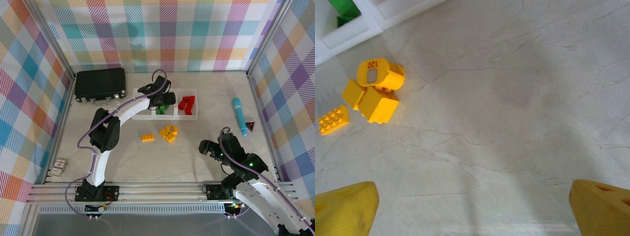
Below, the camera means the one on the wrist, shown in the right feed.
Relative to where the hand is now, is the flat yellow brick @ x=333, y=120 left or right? left
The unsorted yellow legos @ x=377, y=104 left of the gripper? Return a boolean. true
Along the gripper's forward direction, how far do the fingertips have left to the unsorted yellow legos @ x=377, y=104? 0.169 metres
